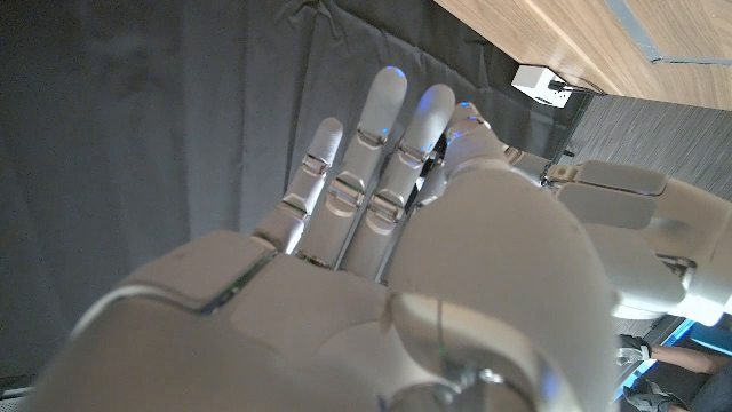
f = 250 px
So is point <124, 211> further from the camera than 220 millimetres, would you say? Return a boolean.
true

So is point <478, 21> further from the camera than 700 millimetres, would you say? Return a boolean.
false

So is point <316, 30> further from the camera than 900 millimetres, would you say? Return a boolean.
false

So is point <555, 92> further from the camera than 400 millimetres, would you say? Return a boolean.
true

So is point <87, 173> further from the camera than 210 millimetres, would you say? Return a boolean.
true

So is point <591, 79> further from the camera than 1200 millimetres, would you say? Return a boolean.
false

